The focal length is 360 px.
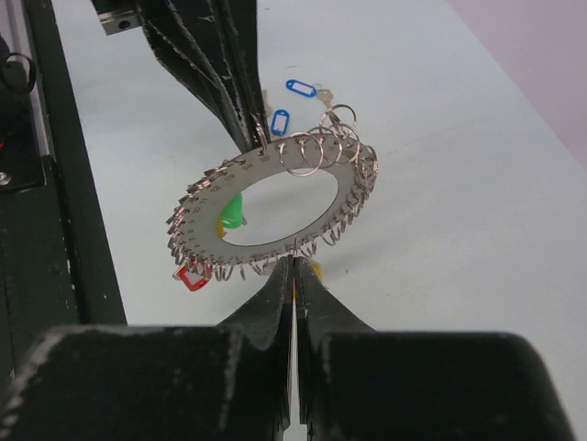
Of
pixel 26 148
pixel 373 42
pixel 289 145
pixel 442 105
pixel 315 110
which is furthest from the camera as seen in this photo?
pixel 373 42

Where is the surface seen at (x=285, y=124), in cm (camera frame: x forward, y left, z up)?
(51.1, 1.7, 14.0)

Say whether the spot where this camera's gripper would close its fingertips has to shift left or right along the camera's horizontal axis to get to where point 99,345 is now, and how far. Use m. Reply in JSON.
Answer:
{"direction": "left", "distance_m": 0.018}

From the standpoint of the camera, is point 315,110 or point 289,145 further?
point 315,110

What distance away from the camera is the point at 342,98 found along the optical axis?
554 mm

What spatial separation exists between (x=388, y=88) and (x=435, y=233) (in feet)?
0.842

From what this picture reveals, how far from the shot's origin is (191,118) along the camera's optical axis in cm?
49.9

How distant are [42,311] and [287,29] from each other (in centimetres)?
53.9

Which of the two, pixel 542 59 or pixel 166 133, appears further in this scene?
pixel 542 59

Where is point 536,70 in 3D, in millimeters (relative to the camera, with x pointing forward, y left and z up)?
(590, -397, 253)

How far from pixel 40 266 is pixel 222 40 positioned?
358 mm

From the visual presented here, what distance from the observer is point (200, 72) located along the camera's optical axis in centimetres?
18.2

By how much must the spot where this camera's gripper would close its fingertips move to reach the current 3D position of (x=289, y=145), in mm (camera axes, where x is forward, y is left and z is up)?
(40, 3, 57)

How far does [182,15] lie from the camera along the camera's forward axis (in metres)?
0.143

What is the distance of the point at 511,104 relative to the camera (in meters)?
0.609

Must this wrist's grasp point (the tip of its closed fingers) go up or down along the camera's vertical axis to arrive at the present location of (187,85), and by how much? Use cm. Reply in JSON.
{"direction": "up", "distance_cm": 9.2}

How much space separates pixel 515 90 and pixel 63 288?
74.3 cm

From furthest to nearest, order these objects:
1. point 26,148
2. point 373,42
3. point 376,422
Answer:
point 373,42, point 26,148, point 376,422

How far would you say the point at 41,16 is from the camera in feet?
1.792

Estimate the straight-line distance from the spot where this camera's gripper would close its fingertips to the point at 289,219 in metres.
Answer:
0.304

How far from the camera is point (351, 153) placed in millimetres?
212

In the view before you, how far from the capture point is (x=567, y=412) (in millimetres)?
403

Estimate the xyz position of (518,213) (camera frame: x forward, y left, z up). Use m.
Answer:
(0.513, -0.319, 0.013)

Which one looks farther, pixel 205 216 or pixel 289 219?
pixel 289 219

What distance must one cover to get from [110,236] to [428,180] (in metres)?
0.424

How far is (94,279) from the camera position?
39.5 cm

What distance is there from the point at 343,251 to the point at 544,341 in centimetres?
27.0
